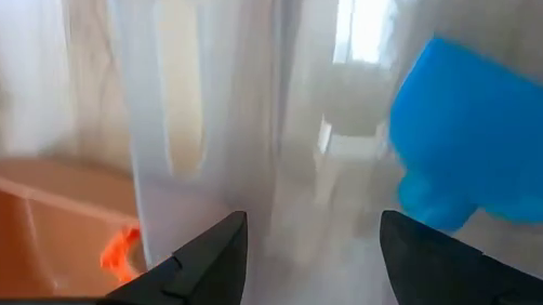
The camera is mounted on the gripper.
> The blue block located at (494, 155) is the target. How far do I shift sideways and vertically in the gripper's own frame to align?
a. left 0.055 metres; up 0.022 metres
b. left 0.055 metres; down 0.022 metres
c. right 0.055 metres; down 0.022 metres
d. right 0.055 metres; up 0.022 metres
d
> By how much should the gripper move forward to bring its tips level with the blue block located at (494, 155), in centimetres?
0.5 centimetres
